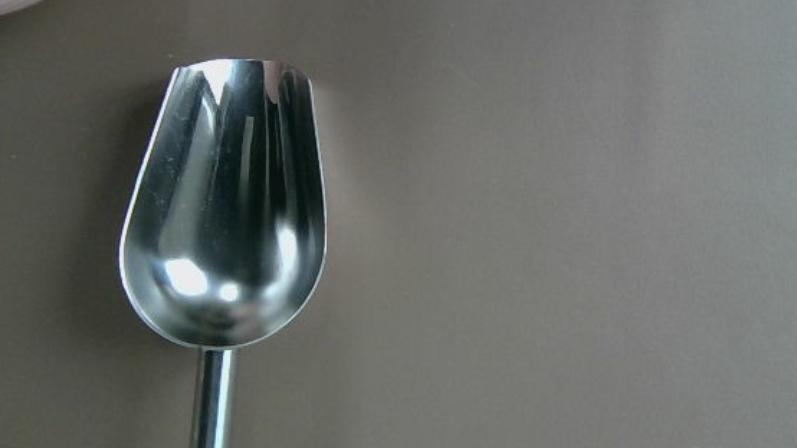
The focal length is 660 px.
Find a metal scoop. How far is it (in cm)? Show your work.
Position in the image: (228, 213)
Edge pixels: (118, 267), (289, 321)
Size in pixels = √((289 - 118)² + (321 - 267)²) = 179 px
Actual size ≈ 8.6 cm
Depth = focal length · actual size / size in pixels = 660 · 8.6 / 179 = 31.7 cm
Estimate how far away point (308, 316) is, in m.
0.360
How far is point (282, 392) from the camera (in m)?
0.361
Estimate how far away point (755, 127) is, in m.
0.359
